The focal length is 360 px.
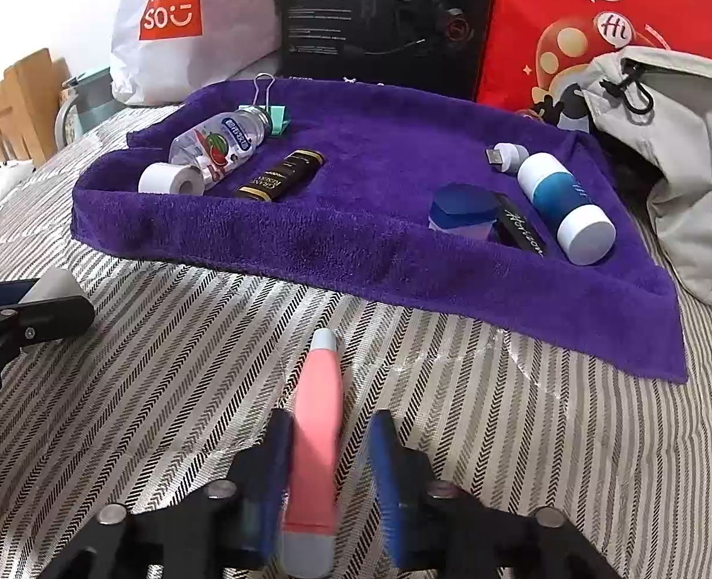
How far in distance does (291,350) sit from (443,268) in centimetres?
6.9

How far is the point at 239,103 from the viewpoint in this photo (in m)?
0.287

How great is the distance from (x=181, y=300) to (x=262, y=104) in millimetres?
218

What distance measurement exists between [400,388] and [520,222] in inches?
4.73

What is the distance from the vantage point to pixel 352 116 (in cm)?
28.8

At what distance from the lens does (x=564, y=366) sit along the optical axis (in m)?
0.142

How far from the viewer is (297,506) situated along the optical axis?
0.092 meters

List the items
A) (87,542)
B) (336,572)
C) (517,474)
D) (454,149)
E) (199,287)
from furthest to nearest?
(454,149) → (199,287) → (517,474) → (336,572) → (87,542)

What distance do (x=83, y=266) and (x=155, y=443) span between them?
0.128 meters

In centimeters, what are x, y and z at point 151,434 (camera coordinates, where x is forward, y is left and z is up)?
(11.0, 7.5, -5.2)

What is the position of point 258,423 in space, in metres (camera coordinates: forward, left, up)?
(0.118, 0.034, -0.047)

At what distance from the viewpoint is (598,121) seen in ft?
0.709

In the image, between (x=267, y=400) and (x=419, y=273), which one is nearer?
(x=267, y=400)

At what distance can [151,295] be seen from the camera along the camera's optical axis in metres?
0.156

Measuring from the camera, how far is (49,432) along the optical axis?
102 mm

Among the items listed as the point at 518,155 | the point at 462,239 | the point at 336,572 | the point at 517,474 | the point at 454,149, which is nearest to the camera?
the point at 336,572

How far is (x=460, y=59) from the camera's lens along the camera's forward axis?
0.929 feet

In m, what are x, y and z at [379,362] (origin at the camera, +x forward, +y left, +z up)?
(0.139, -0.009, -0.028)

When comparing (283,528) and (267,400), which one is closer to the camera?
(283,528)

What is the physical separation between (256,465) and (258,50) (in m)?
0.401

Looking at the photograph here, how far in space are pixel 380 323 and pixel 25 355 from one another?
0.597 feet

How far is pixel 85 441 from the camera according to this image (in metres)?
0.104

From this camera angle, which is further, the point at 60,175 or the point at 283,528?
the point at 60,175
